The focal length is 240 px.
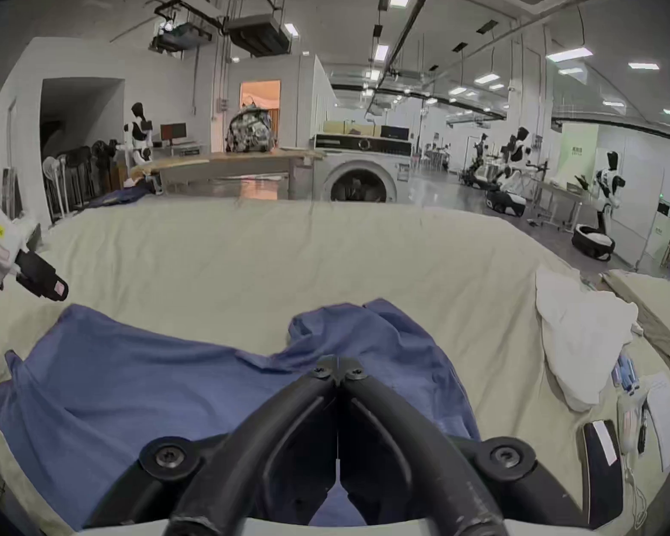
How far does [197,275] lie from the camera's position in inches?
16.83

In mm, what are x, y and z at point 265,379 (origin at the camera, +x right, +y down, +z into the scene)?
(-81, 133, 262)

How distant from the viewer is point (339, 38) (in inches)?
210.04

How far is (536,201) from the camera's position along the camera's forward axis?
14.075 feet

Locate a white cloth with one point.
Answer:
[579,337]

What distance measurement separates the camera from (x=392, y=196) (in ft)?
4.745

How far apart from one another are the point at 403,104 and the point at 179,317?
8.028 meters

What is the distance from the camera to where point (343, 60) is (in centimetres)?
586.7

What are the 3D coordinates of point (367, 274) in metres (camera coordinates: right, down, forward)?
(0.063, 0.013, 0.473)

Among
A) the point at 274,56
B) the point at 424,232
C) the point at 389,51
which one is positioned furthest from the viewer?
the point at 389,51

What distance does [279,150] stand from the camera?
1.243 m

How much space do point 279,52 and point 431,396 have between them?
711.7 cm

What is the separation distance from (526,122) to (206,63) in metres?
8.156

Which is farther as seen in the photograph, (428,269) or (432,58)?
(432,58)

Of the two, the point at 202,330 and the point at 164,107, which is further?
the point at 164,107

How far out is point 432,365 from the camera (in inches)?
10.79

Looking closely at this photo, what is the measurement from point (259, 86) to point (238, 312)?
7043 millimetres

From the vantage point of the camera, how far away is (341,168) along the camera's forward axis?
1.364m
